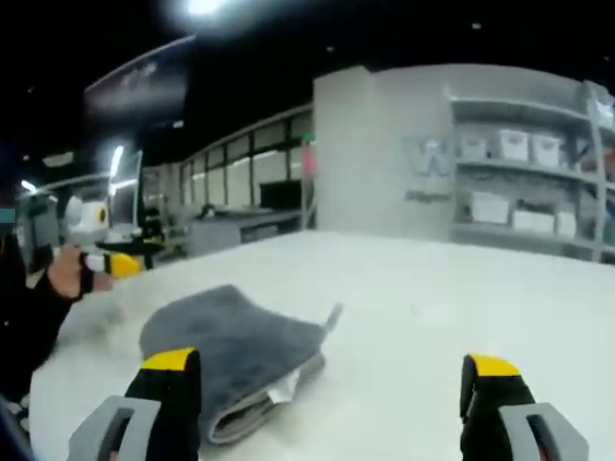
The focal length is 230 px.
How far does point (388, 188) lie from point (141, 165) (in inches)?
95.42

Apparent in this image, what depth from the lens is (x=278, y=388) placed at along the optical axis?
150 mm

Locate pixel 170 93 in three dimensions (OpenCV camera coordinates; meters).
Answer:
(-0.423, -0.428, 0.523)

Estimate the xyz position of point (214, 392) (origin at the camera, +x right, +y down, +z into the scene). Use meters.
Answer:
(-0.072, 0.117, 0.130)

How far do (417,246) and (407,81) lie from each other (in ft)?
8.048

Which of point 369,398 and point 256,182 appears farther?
point 256,182

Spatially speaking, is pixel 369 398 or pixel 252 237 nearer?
pixel 369 398

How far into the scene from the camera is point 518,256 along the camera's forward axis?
1.830 ft

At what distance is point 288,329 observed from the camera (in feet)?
0.699

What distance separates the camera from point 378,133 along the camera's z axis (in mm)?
2452

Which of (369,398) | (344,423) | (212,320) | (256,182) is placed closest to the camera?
(344,423)

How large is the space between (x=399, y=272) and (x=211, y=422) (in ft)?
1.640

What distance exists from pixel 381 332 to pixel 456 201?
2.349m

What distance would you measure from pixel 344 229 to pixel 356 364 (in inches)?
102.80

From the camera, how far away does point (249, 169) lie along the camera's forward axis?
4.437 meters

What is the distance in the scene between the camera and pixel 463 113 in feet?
5.438

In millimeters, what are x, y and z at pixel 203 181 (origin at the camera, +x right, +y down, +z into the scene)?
(-2641, -1271, 5372)

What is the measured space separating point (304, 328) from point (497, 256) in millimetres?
743

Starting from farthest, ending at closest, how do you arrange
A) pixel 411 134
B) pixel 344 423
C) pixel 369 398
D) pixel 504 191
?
1. pixel 411 134
2. pixel 504 191
3. pixel 369 398
4. pixel 344 423

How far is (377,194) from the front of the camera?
257.7 centimetres

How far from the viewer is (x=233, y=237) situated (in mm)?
2223

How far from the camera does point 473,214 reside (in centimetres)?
168.9

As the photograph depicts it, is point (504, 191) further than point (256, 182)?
No
